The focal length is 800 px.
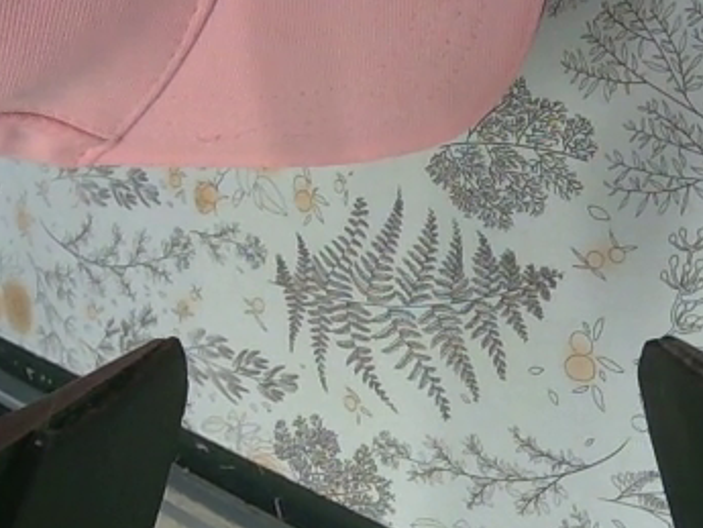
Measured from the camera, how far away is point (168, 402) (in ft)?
0.469

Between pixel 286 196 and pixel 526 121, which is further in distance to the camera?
pixel 286 196

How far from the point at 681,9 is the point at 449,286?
0.144m

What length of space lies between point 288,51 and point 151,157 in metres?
0.064

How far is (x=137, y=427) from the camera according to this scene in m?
0.128

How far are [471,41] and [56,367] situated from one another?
0.462 metres

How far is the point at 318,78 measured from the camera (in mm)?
217

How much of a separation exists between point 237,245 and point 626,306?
0.700 ft

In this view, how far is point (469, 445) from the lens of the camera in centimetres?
34.8

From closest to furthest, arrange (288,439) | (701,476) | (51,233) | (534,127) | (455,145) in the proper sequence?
1. (701,476)
2. (534,127)
3. (455,145)
4. (288,439)
5. (51,233)

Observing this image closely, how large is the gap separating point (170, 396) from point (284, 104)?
107 millimetres

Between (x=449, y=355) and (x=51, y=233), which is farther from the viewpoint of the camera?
(x=51, y=233)

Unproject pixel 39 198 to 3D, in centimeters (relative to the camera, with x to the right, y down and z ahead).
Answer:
(-20.8, -4.4, 55.0)

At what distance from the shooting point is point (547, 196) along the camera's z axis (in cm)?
30.3

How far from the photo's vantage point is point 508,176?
0.313 m

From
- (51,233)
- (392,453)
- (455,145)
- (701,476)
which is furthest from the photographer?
(51,233)

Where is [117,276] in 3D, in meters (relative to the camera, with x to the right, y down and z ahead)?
(-0.143, 0.007, 0.505)

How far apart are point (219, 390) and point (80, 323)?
5.42 inches

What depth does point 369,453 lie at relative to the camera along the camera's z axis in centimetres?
38.8

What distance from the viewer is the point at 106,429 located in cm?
11.6

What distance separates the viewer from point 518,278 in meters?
0.318

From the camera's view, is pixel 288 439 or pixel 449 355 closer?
pixel 449 355

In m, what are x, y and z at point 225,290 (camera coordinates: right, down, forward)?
(-0.067, 0.014, 0.438)
